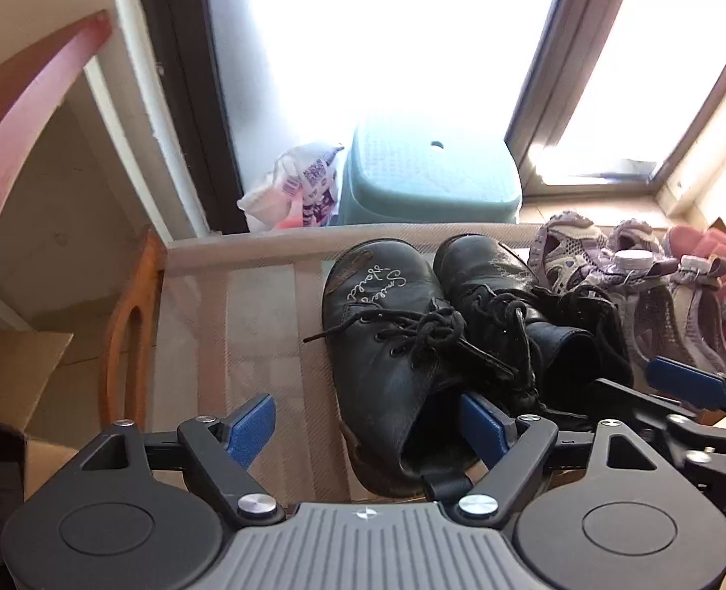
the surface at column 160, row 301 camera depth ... 26.3 cm
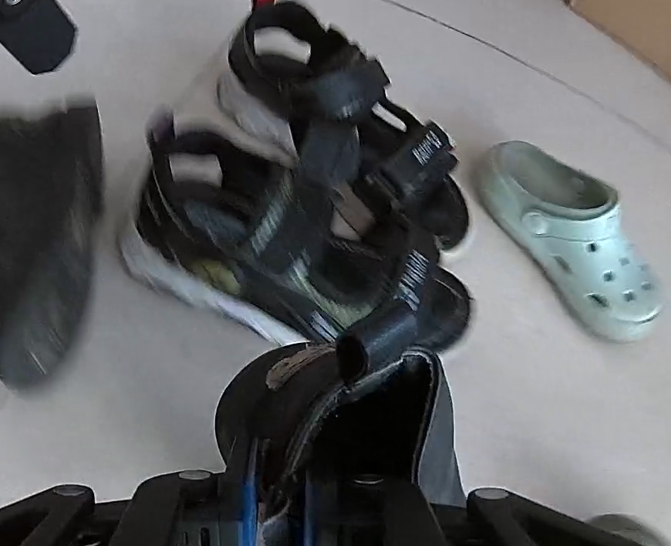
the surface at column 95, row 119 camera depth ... 30.2 cm
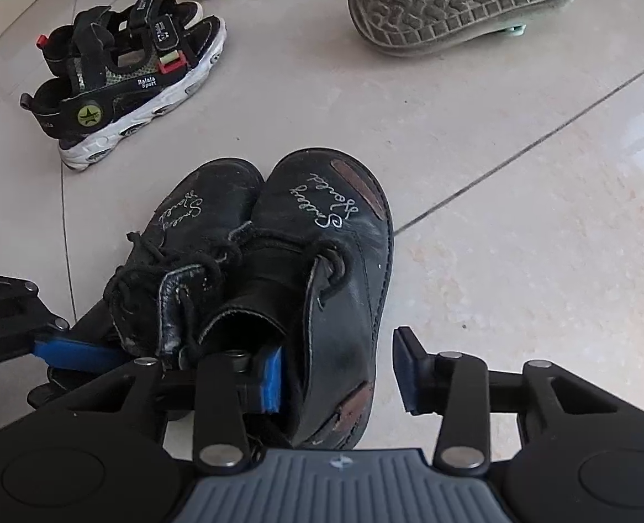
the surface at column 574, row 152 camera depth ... 21.6 cm
